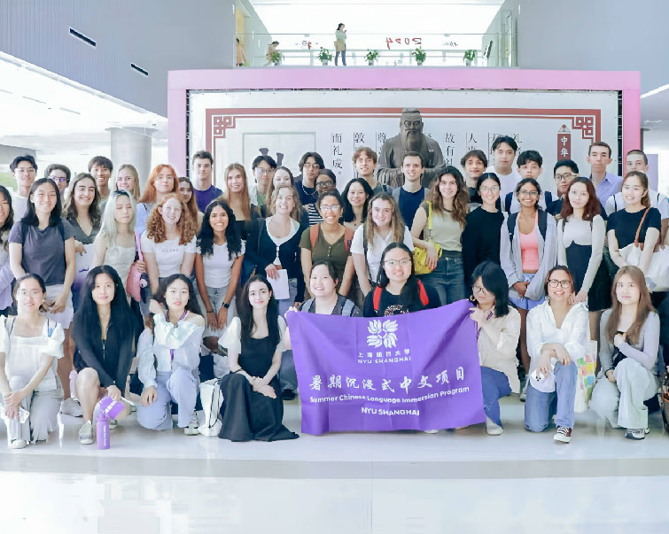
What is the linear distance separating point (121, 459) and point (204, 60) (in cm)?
1344

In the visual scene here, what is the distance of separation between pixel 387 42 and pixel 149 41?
13.4 ft

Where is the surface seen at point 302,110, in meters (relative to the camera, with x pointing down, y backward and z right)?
(-1.44, -7.17, -0.29)

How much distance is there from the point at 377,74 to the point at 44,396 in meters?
4.15

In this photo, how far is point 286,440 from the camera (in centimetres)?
441

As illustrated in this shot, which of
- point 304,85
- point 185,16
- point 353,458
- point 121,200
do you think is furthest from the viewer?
point 185,16

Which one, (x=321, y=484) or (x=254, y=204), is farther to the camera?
(x=254, y=204)

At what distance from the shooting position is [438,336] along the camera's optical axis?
4446mm

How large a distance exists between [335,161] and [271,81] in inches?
37.2

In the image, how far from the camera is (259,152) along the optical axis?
7185mm

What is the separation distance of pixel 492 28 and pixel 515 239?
16.7 meters

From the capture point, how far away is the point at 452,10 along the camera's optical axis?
20025mm

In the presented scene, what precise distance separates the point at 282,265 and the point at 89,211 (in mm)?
1310

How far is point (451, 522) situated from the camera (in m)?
3.19

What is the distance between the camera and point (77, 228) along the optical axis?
5.11 metres

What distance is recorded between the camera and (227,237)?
5085mm

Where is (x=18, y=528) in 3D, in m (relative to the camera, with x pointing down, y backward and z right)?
(1.05, -3.21, -1.27)

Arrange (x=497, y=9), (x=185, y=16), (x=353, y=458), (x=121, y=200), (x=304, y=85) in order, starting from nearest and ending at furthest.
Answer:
(x=353, y=458)
(x=121, y=200)
(x=304, y=85)
(x=185, y=16)
(x=497, y=9)

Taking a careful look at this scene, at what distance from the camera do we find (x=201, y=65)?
16.2 metres

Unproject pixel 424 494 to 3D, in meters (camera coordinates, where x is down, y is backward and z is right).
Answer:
(1.03, -3.52, 0.41)

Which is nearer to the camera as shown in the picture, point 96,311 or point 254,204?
point 96,311

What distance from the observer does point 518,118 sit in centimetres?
703

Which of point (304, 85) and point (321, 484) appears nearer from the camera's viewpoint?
point (321, 484)
